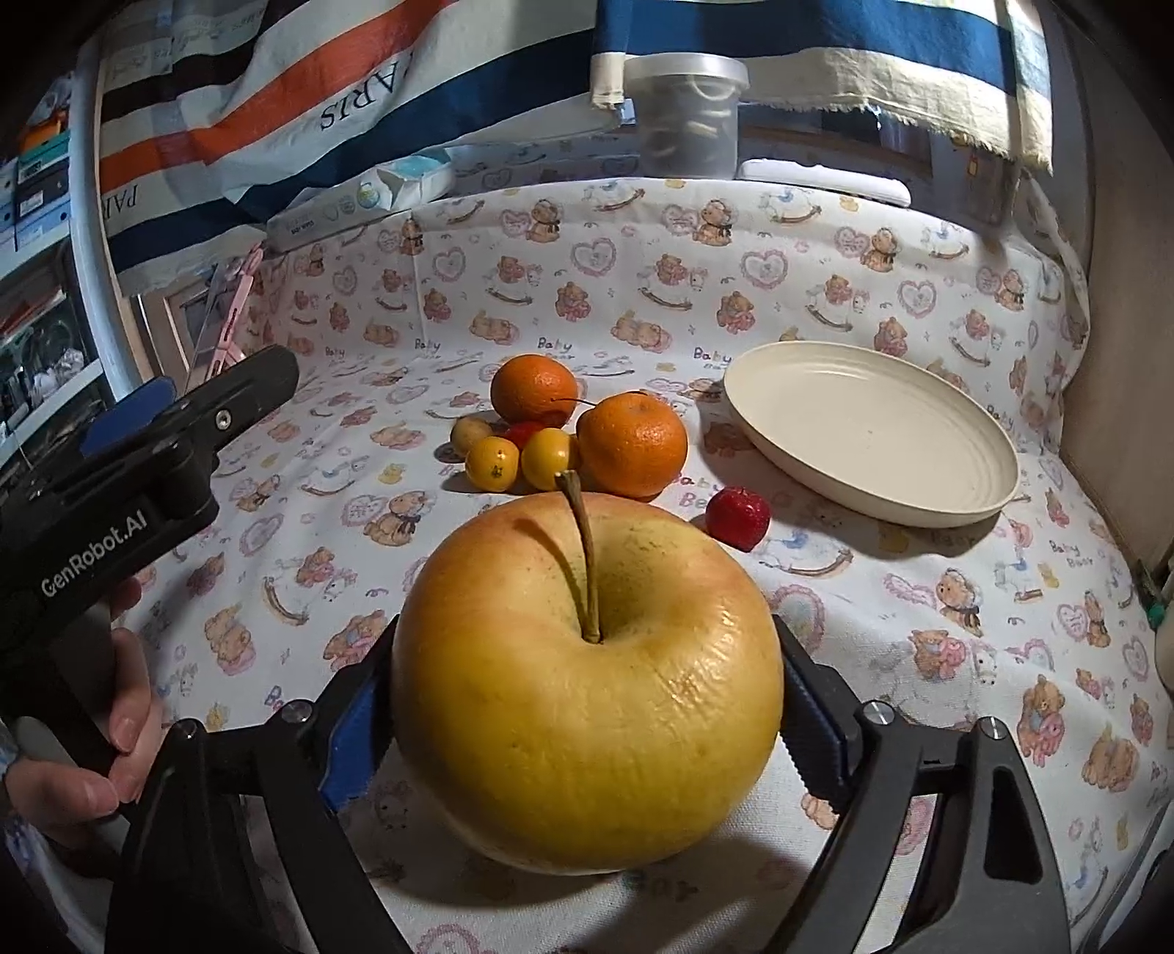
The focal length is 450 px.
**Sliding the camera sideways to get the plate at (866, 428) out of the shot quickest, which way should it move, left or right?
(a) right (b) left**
b

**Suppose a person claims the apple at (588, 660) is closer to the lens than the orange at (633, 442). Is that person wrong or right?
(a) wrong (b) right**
b

